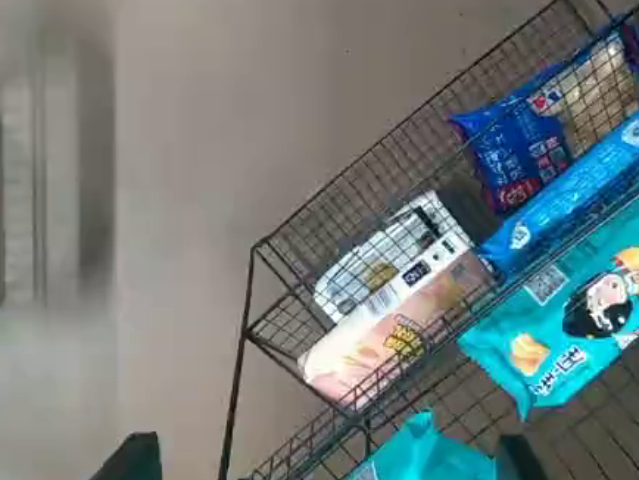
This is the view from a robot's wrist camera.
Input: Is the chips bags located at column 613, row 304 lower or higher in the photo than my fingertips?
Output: higher
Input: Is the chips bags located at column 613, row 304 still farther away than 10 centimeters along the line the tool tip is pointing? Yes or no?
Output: no
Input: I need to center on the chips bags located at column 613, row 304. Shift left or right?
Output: right
